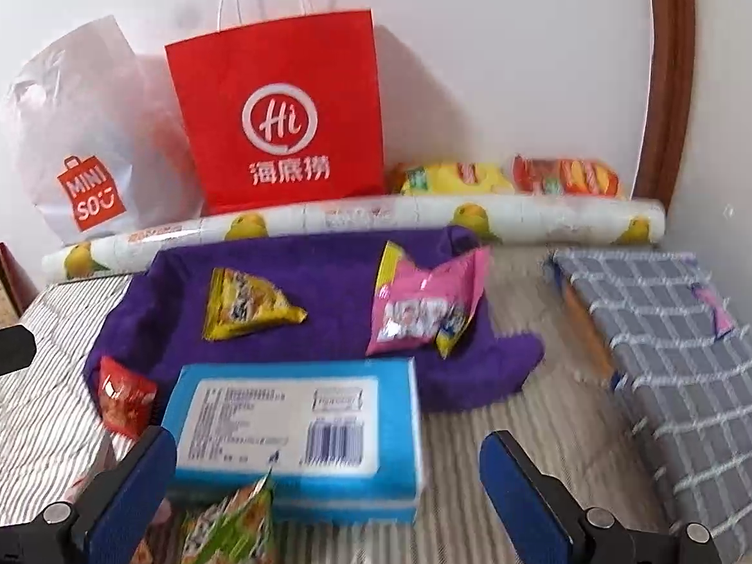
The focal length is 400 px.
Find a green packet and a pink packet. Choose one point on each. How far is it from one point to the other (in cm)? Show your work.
Green packet: at (228, 539), depth: about 16.2 cm
Pink packet: at (421, 307), depth: about 29.5 cm
Difference in the image plane: about 16.3 cm
Depth difference = 29.5 - 16.2 = 13.3 cm
Distance = sqrt(difference in the image plane^2 + depth difference^2) = sqrt(16.3^2 + 13.3^2) = 21.0 cm
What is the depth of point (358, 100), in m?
0.378
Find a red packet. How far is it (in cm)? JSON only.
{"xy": [125, 394], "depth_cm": 25.9}
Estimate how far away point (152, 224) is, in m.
0.466
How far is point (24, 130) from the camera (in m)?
0.347
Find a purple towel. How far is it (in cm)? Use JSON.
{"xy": [328, 272], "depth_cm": 41.7}
